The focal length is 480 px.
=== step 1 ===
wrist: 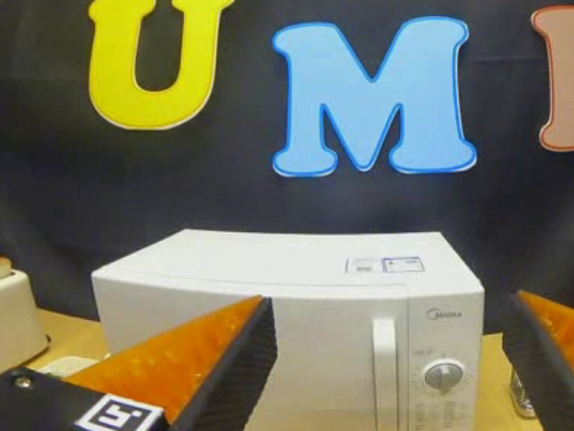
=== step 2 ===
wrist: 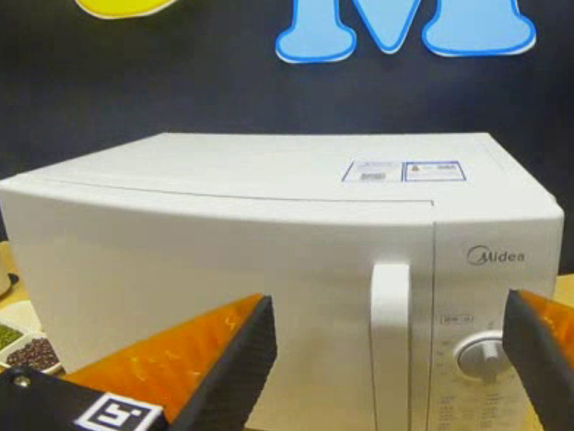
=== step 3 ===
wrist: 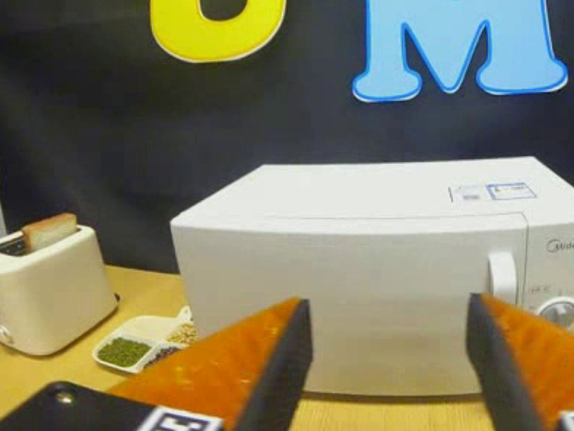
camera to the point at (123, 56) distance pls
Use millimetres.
811
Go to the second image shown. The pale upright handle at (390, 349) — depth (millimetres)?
254
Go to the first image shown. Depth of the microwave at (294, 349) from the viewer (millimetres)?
439
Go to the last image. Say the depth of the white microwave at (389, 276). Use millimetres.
397
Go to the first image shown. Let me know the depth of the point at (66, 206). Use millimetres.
873
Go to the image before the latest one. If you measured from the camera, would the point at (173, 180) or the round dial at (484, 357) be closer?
round dial at (484, 357)
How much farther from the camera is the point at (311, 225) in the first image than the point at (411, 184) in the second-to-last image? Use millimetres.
540
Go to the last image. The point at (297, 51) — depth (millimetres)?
739
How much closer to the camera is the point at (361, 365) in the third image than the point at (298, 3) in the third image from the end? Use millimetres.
319
